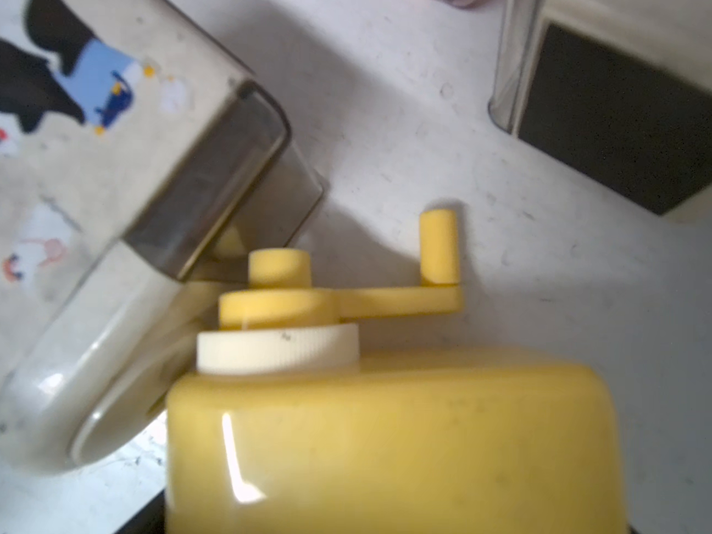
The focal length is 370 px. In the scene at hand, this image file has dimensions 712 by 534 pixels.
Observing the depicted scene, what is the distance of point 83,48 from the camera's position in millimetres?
67

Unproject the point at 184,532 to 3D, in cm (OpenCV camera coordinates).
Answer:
(-2.7, 4.0, 5.9)

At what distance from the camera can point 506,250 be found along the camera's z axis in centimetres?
10.7

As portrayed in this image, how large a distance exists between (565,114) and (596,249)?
4.4 cm

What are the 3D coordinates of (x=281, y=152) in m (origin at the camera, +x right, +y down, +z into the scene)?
(-0.014, -0.020, 0.072)

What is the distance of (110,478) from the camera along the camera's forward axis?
0.109 meters

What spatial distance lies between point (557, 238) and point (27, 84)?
12.4cm

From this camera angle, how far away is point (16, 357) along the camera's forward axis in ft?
0.213

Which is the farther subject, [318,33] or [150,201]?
[318,33]

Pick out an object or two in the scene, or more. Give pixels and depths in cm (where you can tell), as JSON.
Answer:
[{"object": "cream penguin-print sharpener", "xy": [40, 211], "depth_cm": 6.6}, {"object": "white table", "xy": [593, 299], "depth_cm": 10.5}, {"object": "yellow sharpener", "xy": [393, 469]}]

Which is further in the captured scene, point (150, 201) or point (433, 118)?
point (433, 118)

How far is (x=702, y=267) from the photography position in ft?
0.343

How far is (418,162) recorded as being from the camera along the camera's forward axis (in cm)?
11.0

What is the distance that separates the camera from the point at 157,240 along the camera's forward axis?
6.6 cm

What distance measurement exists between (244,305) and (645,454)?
119mm

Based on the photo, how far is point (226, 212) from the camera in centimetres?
6.9

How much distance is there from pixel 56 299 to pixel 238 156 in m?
0.038
